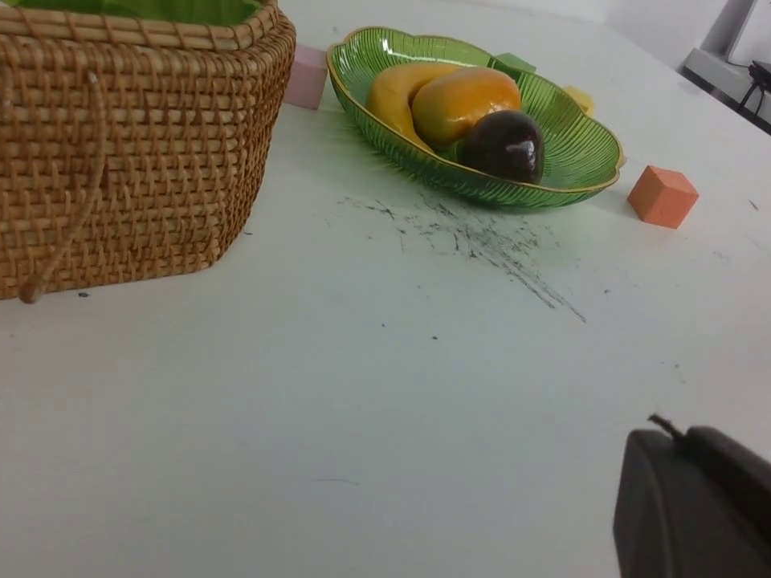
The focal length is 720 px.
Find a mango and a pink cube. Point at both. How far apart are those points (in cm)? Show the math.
Mango: pixel (475, 91), depth ~ 53.9 cm
Pink cube: pixel (307, 79), depth ~ 54.2 cm
Difference in the image plane ~ 12.5 cm
Depth difference = 54.2 - 53.9 = 0.3 cm
Straight-line distance = sqrt(difference in the image plane**2 + depth difference**2) = sqrt(12.5**2 + 0.3**2) = 12.5 cm
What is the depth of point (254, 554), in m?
0.266
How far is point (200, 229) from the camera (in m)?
0.354
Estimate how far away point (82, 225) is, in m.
0.318
